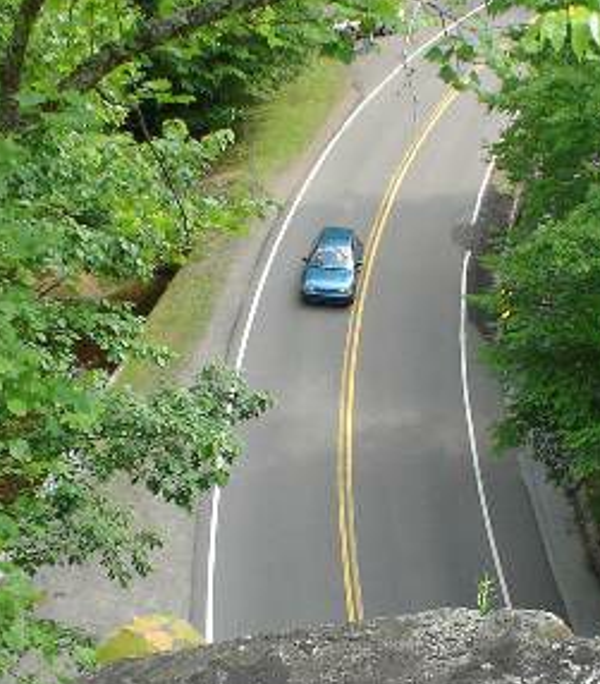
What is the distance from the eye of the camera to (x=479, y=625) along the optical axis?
568cm

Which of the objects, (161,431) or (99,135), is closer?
(99,135)

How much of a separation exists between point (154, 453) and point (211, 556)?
9.67 m

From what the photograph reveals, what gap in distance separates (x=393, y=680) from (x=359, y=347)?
61.5 feet

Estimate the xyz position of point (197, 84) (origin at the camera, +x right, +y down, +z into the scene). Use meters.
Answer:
(-1.95, -4.88, 24.20)

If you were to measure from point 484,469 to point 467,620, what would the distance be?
15.7 meters

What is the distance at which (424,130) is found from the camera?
31285 millimetres

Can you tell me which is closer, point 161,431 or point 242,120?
point 161,431

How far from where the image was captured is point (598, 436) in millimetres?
15231

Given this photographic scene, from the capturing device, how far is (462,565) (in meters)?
19.1

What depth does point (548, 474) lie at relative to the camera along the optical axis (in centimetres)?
1979

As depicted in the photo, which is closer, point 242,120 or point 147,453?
point 147,453

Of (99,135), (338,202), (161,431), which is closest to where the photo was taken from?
(99,135)

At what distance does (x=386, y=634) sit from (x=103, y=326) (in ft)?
14.2

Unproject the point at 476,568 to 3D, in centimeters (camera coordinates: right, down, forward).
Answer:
(266, 340, 1905)

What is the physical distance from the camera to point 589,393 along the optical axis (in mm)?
16225

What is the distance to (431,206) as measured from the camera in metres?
28.3

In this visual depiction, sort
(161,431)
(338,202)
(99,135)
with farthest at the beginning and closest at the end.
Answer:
(338,202)
(161,431)
(99,135)

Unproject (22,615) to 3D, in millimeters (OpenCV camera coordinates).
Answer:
(-1664, 1645, 7653)

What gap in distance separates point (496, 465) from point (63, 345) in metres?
13.4

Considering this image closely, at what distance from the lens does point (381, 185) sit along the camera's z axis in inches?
1137

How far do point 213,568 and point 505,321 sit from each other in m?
5.61

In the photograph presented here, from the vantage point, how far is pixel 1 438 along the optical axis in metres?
8.40
